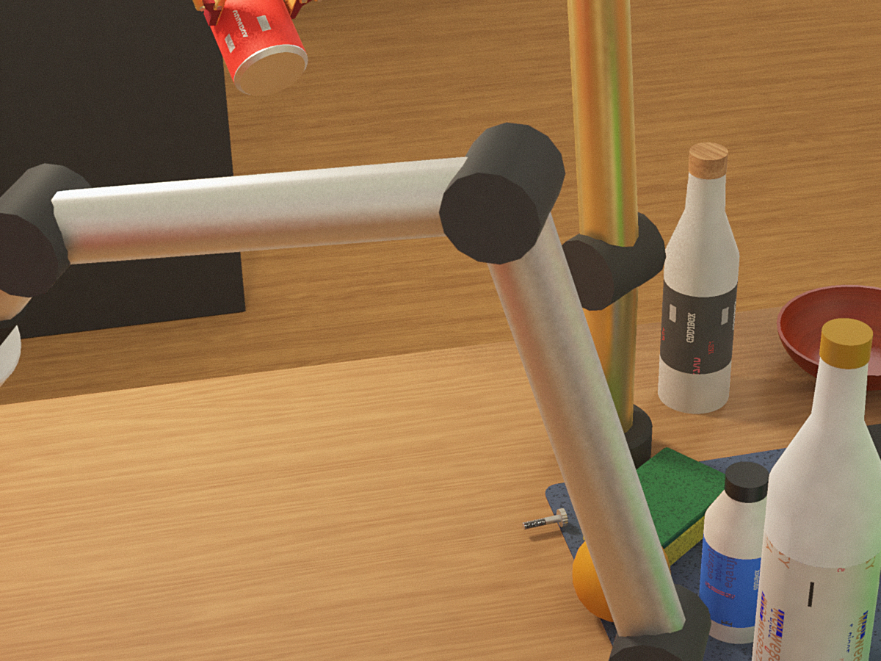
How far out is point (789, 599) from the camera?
1197 millimetres

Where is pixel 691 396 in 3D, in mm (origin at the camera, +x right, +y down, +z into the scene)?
(209, 55, 1565)

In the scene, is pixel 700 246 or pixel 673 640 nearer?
pixel 673 640

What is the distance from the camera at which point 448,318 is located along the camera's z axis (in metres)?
2.912

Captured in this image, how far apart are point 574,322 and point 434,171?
0.116 m

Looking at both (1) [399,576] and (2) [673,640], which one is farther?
(1) [399,576]

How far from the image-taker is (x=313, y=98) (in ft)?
11.741

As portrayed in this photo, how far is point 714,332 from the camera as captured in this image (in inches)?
60.29

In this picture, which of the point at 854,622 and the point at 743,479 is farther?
the point at 743,479

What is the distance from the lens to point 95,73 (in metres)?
2.676

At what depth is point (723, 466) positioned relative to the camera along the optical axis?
4.953 ft

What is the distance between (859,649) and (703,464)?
27.3 centimetres

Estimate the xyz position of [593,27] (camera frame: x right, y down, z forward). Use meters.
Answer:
(0.107, -0.211, 1.311)

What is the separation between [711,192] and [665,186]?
1.794 meters

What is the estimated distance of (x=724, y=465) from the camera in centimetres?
151.0

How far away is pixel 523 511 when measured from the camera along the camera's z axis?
146.8cm

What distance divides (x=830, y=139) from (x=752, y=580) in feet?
7.241
